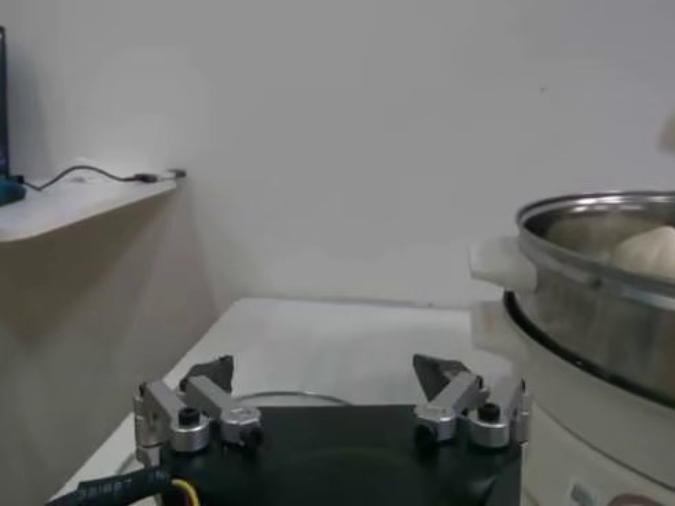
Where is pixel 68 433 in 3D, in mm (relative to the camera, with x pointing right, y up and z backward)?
(-627, -420, -991)

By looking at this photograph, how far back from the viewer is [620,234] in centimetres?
45.8

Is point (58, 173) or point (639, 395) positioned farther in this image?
point (58, 173)

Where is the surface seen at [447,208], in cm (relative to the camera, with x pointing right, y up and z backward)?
(16.2, 6.6, -69.0)

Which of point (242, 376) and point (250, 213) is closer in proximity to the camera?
point (242, 376)

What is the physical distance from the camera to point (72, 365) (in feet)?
3.026

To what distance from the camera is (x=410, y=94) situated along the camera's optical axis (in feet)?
2.137

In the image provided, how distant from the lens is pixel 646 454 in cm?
27.8

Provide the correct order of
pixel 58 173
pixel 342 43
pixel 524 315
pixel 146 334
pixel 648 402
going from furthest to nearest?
pixel 146 334, pixel 58 173, pixel 342 43, pixel 524 315, pixel 648 402

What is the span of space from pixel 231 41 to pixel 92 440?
2.961 ft

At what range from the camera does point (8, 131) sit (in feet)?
2.568

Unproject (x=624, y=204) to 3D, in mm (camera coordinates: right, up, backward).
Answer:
(278, 47, -460)

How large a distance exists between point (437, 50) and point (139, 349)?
75.5 centimetres

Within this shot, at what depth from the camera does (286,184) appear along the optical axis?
0.724 meters

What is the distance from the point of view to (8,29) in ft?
2.409

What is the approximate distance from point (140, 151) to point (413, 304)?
52.7cm

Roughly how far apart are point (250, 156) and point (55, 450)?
34.46 inches

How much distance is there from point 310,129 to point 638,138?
442 millimetres

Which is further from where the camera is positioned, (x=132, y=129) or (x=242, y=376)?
(x=132, y=129)

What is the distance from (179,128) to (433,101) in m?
0.404

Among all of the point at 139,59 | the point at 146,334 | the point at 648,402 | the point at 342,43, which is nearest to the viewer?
the point at 648,402

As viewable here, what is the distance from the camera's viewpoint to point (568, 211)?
45.1 cm

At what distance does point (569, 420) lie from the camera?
0.319 metres
